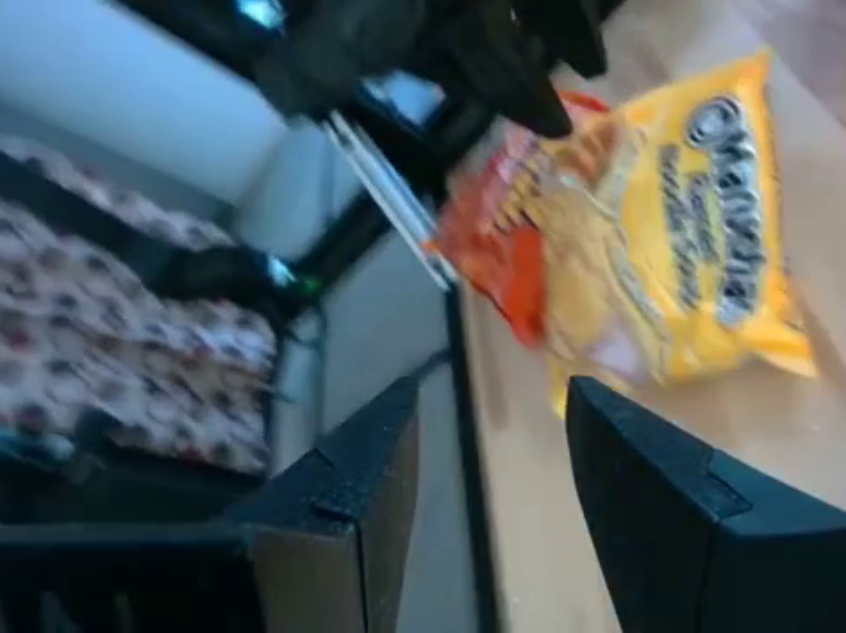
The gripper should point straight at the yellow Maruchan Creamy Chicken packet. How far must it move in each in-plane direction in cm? right: 7.1 cm / up: 1.2 cm
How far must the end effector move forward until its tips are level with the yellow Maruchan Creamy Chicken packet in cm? roughly 13.7 cm
